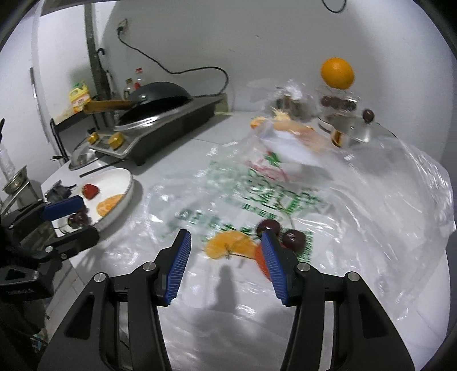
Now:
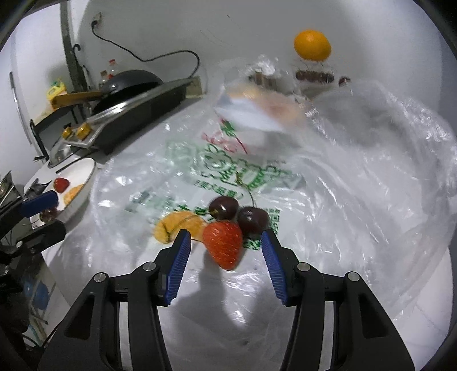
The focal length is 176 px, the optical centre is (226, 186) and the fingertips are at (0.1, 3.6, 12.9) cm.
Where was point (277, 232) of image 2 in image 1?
[311, 251]
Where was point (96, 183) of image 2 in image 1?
[148, 199]
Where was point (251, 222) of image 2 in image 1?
[293, 243]
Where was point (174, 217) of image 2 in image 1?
[226, 236]
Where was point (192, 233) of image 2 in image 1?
[241, 250]
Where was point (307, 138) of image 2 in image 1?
[338, 172]
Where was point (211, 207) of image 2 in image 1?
[259, 228]
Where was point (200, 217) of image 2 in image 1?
[249, 237]
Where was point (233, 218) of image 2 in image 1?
[277, 239]
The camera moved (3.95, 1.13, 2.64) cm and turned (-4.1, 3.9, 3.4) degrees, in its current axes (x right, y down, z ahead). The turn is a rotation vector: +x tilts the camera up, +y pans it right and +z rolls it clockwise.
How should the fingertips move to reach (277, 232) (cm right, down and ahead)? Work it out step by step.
In image 1: (311, 251)
Lens distortion: too large to triangulate
Depth by eye ≈ 15.5 cm
Right of the camera ≈ 4.8 cm
Down from the camera ≈ 4.3 cm
Offset = (right, down, depth) - fingertips = (4.8, 4.3, 15.5) - (0.1, 3.6, 12.9) = (4.7, 0.7, 2.6) cm
Would the fingertips close on that exact spot? no
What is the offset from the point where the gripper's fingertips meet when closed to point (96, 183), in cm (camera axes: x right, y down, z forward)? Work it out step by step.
In image 1: (148, 199)
Lens distortion: too large to triangulate
Depth by eye ≈ 14.8 cm
Right of the camera ≈ -13.6 cm
Down from the camera ≈ -0.4 cm
Offset = (right, down, depth) - fingertips = (-13.6, -0.4, 14.8) - (0.1, 3.6, 12.9) = (-13.7, -4.0, 1.9) cm
Would the fingertips close on that exact spot? no
